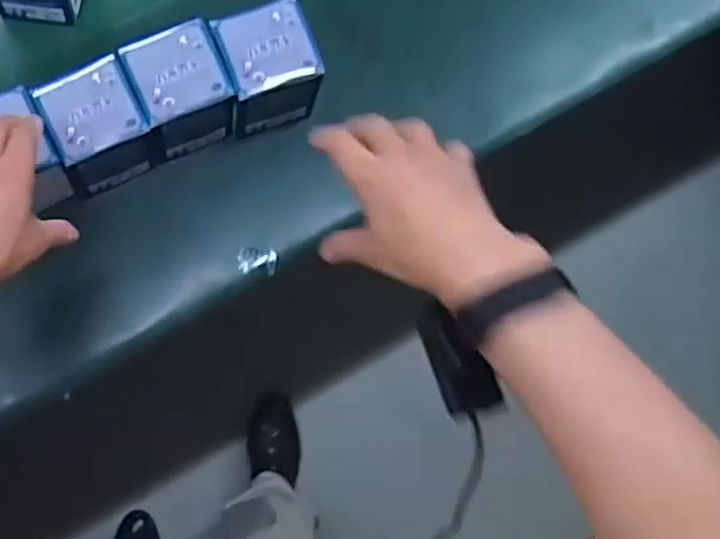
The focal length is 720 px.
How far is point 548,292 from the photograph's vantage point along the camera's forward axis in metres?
0.412

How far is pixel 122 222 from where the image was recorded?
737mm

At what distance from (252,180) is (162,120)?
0.165m

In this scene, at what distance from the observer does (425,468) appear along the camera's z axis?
4.781 ft

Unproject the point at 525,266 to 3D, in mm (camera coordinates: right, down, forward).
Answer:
(84, -2, 422)

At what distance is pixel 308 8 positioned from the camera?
775 millimetres

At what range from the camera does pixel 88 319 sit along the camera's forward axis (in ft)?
2.373

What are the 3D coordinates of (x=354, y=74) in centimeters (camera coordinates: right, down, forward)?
(-1.3, -20.0, 75.6)

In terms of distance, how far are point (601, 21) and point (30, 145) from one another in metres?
0.641

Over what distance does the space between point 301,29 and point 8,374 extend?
17.05 inches

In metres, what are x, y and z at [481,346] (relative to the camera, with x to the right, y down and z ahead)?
(0.062, 0.043, 0.426)

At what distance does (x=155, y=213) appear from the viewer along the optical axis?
0.748 m

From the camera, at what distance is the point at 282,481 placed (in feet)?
3.986

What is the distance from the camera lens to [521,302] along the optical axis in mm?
417

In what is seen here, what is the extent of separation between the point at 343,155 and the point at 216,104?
195 millimetres

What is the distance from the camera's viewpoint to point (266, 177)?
2.496 feet

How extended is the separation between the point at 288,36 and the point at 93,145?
202mm
